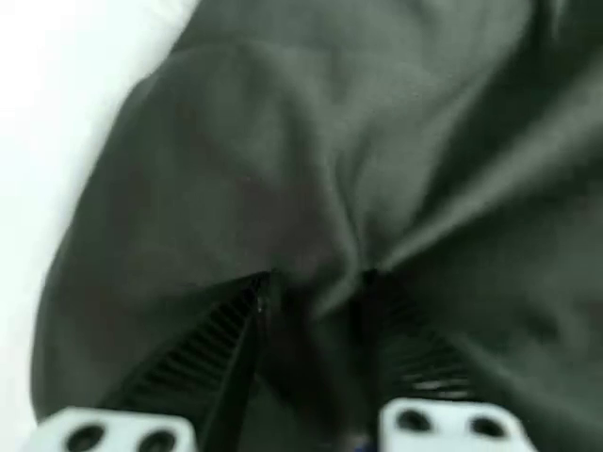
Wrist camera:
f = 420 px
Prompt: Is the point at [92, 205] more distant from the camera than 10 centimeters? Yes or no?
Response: Yes

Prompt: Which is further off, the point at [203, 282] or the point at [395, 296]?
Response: The point at [203, 282]

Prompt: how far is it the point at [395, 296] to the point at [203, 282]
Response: Approximately 6.9 centimeters

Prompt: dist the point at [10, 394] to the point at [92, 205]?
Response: Approximately 9.1 centimeters

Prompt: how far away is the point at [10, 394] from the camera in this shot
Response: Approximately 17.7 centimeters

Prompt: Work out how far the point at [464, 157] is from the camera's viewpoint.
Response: Approximately 14.4 centimeters

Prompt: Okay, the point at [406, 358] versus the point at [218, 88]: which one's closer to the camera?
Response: The point at [406, 358]

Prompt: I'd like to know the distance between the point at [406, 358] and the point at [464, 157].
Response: Approximately 8.0 centimeters

